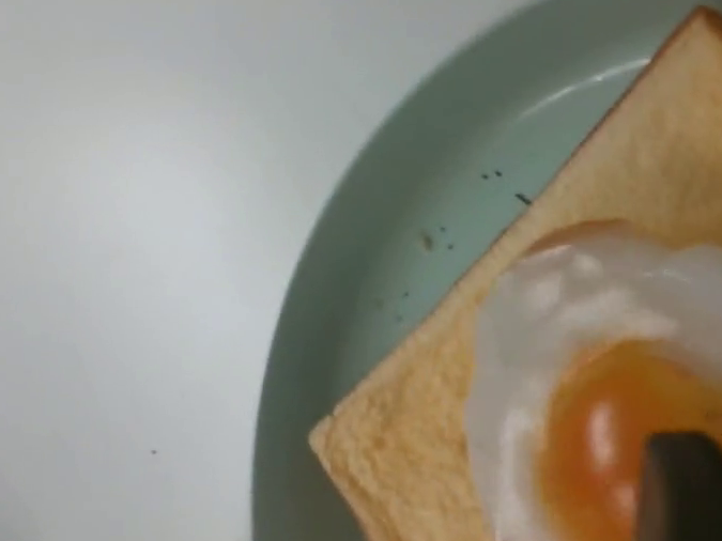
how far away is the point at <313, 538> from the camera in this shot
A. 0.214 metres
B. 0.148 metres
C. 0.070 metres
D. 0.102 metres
A
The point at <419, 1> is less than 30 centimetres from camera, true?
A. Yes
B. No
A
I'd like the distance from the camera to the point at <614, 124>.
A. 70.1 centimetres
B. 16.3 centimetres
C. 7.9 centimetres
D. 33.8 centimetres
B
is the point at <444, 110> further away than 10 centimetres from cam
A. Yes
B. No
A
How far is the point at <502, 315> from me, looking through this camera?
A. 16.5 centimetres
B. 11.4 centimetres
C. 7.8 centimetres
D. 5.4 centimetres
A
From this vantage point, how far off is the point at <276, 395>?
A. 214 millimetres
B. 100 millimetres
A
